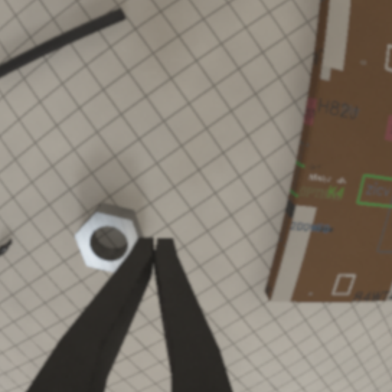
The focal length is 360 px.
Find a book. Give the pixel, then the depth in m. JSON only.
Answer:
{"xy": [386, 135], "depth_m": 0.186}

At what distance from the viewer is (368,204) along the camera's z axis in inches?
7.76

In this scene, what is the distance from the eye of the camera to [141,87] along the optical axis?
0.590 feet

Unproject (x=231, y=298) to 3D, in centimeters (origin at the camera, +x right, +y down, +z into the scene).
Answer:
(2.2, 6.5, 22.1)

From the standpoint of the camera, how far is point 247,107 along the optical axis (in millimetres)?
187

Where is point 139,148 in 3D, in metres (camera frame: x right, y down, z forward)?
(-0.030, -0.025, 0.189)

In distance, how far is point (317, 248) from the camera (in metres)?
0.202

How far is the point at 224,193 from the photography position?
20.0cm

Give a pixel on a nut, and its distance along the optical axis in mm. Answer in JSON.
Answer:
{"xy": [95, 247], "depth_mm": 194}

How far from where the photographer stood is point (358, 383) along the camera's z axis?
260mm

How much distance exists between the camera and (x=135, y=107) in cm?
18.3

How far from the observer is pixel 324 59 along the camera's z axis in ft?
0.562
